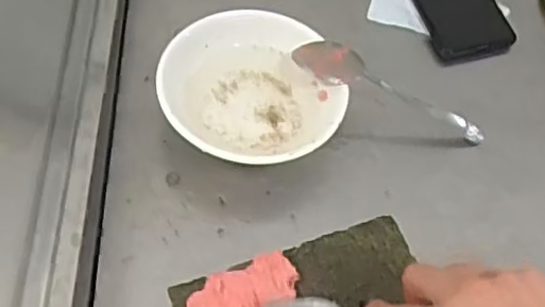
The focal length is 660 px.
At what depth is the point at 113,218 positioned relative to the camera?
488mm

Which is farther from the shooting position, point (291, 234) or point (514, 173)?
point (514, 173)

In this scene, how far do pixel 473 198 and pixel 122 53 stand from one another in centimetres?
31.7

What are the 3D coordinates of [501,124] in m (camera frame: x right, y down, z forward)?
(0.199, -0.025, 0.574)

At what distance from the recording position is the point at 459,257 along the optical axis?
0.50m

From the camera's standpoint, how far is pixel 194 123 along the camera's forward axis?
20.22 inches

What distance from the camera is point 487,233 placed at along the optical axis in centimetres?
51.6

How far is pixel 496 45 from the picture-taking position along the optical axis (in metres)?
0.61

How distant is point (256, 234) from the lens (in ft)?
1.62

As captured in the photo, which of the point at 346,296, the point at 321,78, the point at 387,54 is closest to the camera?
the point at 346,296

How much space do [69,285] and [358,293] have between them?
198mm

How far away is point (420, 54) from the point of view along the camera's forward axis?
605 mm

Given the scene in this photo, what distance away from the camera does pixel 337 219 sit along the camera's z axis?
506 millimetres

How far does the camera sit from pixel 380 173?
530mm

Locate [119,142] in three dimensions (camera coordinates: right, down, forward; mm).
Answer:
(-122, -8, 524)

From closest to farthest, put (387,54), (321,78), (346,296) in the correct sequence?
(346,296) < (321,78) < (387,54)

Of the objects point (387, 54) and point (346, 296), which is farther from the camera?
point (387, 54)

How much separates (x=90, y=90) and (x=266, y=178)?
149 mm

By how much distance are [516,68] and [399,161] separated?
160 millimetres

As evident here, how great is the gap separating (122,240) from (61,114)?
123 millimetres

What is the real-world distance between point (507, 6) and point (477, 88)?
0.10 meters

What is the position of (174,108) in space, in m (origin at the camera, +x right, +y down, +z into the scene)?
(-0.075, -0.034, 0.507)

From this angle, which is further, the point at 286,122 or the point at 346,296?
the point at 286,122
